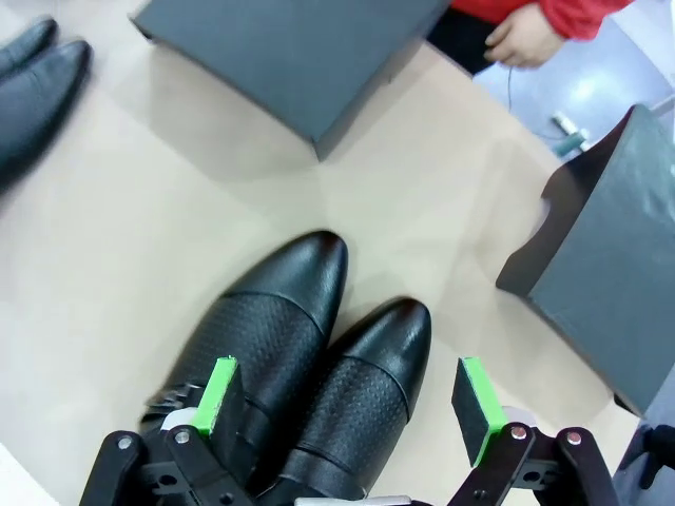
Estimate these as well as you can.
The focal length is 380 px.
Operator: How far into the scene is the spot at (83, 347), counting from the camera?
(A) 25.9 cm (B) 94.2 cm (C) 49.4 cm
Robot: A
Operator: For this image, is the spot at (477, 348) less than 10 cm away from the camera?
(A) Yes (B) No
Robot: B
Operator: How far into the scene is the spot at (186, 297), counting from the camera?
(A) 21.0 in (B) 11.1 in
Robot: B
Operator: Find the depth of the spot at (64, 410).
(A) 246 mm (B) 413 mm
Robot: A
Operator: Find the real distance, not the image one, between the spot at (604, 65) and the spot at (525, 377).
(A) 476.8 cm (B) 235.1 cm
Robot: B
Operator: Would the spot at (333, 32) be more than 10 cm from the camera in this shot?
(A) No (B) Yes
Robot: B
